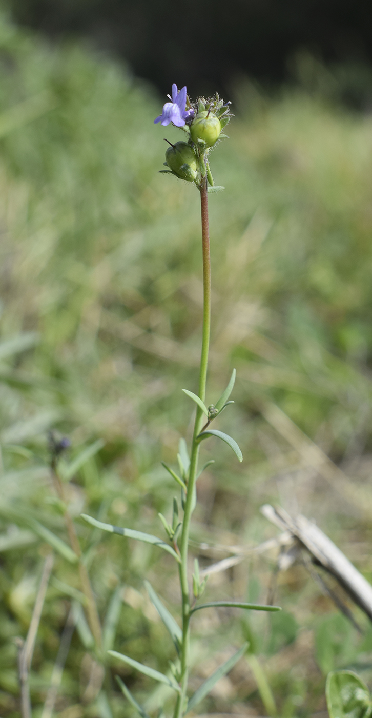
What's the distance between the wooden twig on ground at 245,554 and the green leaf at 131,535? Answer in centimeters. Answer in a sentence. The segment joining the wooden twig on ground at 245,554 and the green leaf at 131,535 has a length of 3.8 cm.
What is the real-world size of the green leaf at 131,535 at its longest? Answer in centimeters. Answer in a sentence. The length of the green leaf at 131,535 is about 1.8 cm.
